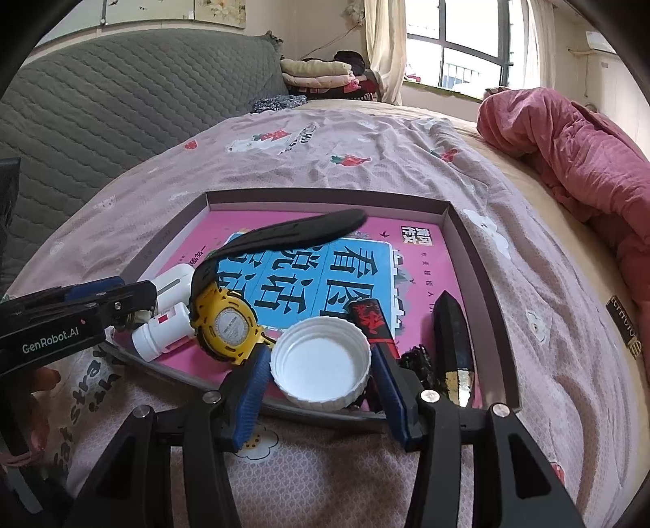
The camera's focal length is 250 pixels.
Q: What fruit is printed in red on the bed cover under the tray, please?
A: Strawberries
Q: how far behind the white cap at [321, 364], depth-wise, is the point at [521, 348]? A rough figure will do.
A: roughly 3 centimetres
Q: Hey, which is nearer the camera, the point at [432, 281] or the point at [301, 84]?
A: the point at [432, 281]
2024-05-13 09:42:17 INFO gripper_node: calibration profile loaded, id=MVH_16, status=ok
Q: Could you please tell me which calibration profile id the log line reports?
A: MVH_16
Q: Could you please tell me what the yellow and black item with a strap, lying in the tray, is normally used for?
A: Telling the time
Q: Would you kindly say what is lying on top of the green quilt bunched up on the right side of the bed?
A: The bunched-up quilt is pink, not green
